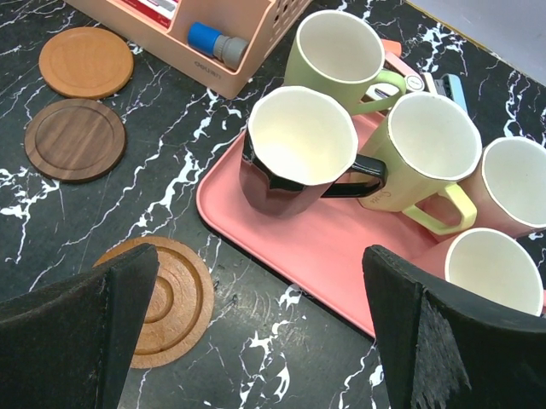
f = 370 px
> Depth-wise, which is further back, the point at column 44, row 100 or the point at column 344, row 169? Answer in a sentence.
It would be the point at column 44, row 100.
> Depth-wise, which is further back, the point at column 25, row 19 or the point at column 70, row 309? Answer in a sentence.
It would be the point at column 25, row 19.
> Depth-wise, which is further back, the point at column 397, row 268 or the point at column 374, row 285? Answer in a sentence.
It would be the point at column 374, row 285.
